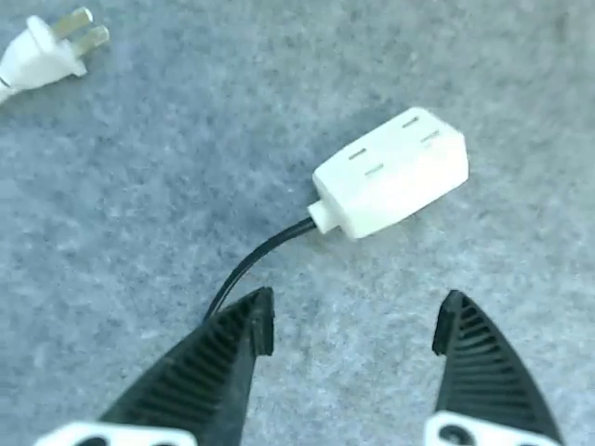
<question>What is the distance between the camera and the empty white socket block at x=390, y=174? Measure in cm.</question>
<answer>Roughly 14 cm</answer>
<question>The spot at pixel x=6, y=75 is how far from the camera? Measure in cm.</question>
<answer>Roughly 15 cm</answer>
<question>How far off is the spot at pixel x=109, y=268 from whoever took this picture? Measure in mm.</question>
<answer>Roughly 158 mm</answer>
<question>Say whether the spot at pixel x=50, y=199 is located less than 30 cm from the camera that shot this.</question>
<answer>Yes</answer>
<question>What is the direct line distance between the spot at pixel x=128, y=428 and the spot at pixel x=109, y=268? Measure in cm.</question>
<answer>Roughly 10 cm</answer>
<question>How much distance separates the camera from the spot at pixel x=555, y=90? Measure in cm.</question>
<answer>Roughly 17 cm</answer>
